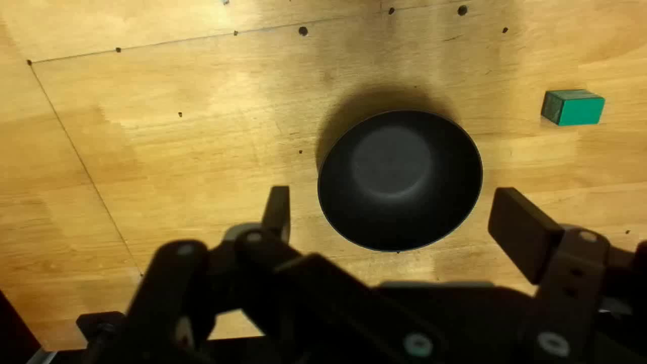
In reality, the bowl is one hundred seventy-three millimetres wide.
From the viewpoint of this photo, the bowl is four hundred forty-five millimetres away.
